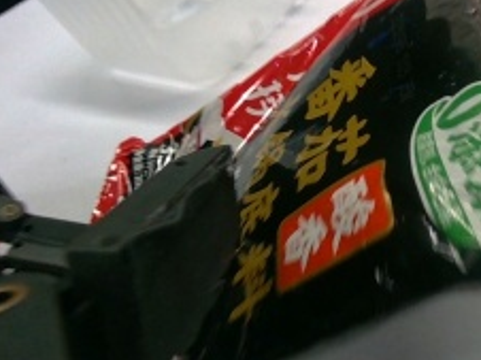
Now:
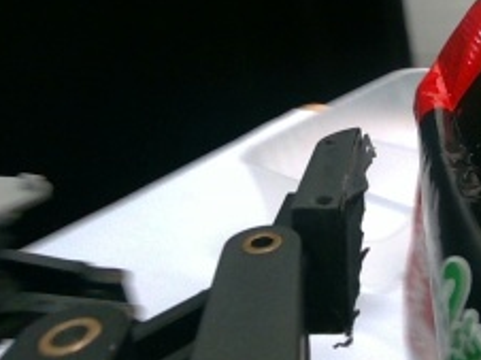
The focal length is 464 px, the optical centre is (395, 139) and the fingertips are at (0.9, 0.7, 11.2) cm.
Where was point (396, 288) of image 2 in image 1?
[227, 81]
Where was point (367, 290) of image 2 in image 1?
[193, 87]
